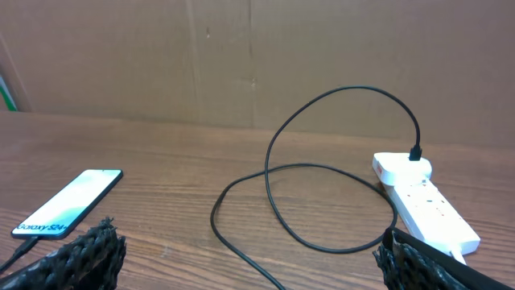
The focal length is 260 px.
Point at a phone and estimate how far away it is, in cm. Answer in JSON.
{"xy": [56, 217], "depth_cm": 36.6}
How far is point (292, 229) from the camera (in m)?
0.345
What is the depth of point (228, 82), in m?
0.618
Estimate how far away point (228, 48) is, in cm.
58.3
